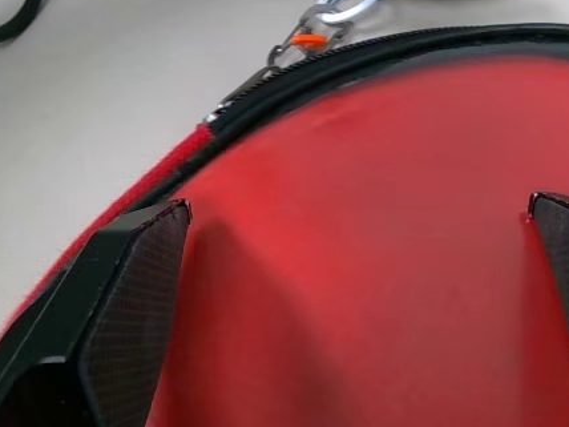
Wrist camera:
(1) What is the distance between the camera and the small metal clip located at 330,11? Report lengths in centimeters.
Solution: 14.8 cm
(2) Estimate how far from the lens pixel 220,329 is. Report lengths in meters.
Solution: 0.098 m
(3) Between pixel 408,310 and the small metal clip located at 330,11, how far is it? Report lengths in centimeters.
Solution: 9.2 cm
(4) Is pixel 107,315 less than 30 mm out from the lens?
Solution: no
